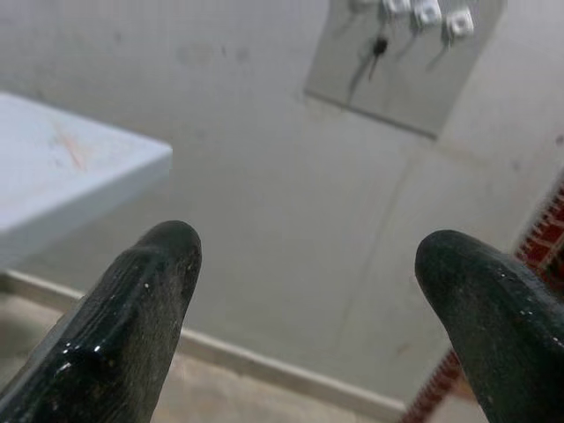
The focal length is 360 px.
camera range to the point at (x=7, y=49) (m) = 0.843
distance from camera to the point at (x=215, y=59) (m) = 0.755
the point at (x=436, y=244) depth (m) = 0.093
